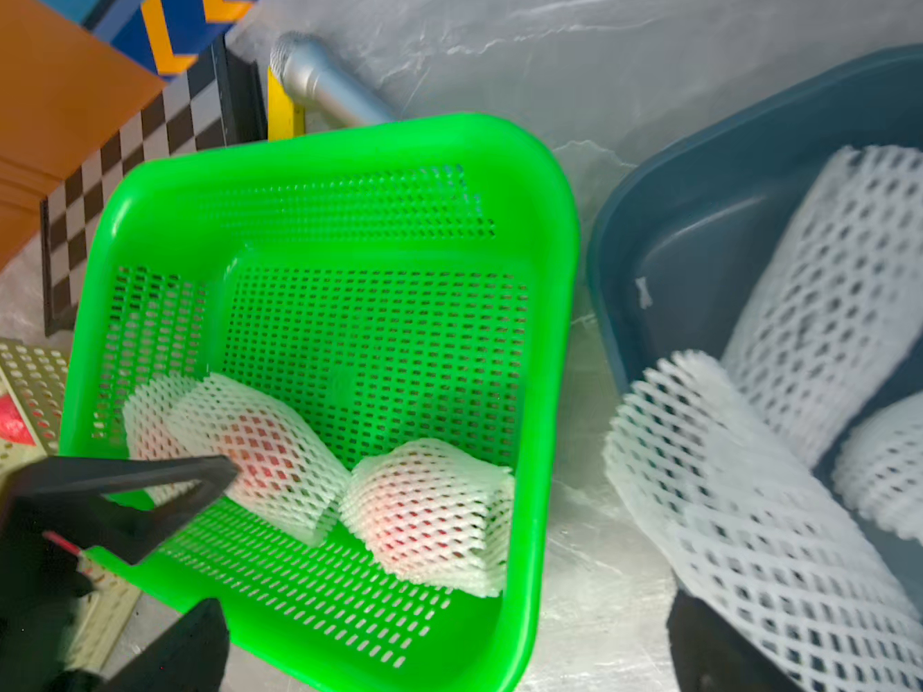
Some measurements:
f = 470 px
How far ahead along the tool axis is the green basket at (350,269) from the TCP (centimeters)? 29 cm.
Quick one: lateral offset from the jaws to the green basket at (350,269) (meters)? 0.08 m left.
